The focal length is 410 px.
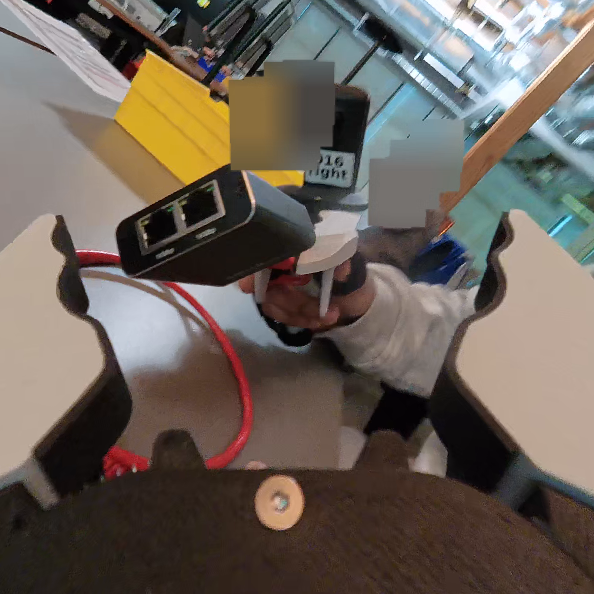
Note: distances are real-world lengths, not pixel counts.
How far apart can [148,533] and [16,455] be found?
0.025m

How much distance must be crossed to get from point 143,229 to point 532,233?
0.119 meters

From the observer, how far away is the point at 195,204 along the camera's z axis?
0.428ft

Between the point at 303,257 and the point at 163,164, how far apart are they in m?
0.392

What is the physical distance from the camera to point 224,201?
5.08 inches

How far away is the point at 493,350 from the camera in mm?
78

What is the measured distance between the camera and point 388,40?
293.1 cm

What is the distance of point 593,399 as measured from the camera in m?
0.071

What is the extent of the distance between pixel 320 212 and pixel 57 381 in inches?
8.46

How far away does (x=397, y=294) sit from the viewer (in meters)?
0.395

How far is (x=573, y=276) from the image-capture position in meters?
0.093

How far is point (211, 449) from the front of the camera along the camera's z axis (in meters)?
0.226

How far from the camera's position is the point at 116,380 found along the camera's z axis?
0.245 feet

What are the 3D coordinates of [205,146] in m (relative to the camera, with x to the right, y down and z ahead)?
(-0.118, -0.196, 0.493)

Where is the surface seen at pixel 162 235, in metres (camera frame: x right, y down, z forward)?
(-0.046, -0.022, 0.137)

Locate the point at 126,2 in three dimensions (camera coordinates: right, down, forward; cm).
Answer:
(-111.8, -192.4, 233.0)
